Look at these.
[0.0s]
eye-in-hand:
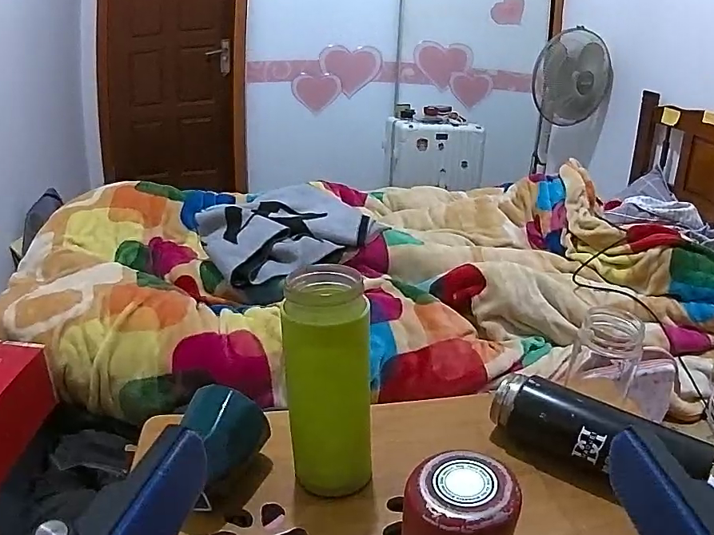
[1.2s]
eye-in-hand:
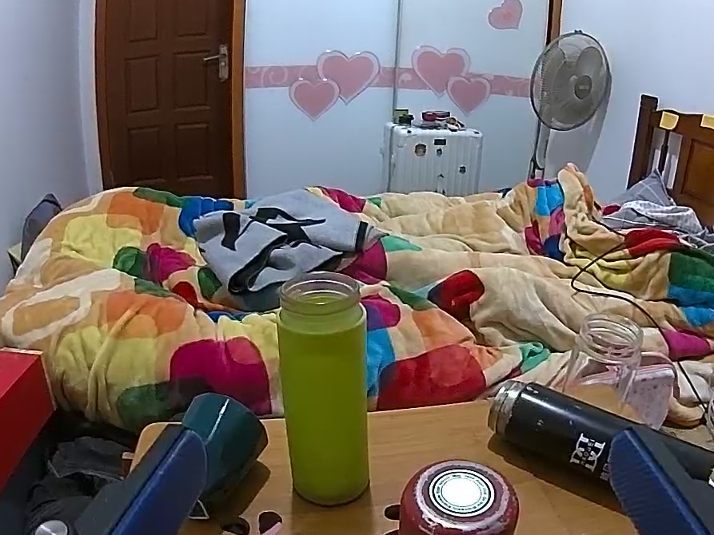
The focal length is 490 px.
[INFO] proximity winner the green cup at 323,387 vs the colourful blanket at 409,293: The green cup
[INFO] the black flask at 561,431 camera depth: 40 cm
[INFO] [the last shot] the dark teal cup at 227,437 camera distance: 35 cm
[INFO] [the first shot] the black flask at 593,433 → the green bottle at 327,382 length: 23 cm
